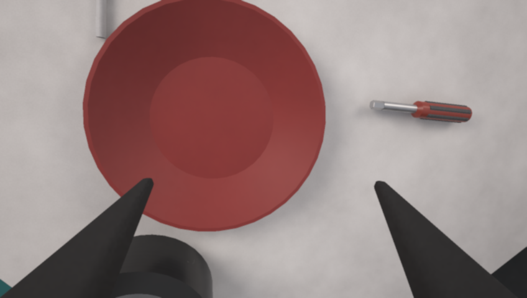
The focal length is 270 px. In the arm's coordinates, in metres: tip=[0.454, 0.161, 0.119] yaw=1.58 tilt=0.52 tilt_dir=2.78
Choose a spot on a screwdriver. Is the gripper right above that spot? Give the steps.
Screwdriver: at (427, 110)
Where the gripper would land: (234, 132)
Error right in the image: about 0.169 m
Error up in the image: about 0.017 m
Image right, in the arm's axes = (cos(yaw), sin(yaw)) = (cos(1.58), sin(1.58)) = (-0.009, 1.000)
Image up, in the arm's axes = (-sin(yaw), cos(yaw)) = (-1.000, -0.009)
Move = error right * image right + error up * image up = 0.169 * (-0.009, 1.000) + 0.017 * (-1.000, -0.009) = (-0.019, 0.169) m
Target = tip + move = (0.454, 0.161) + (-0.019, 0.169) = (0.435, 0.330) m
Distance to move = sqrt((-0.019)^2 + 0.169^2) = 0.170 m
Lined up (within 0.02 m)? 0.170 >= 0.02, so no
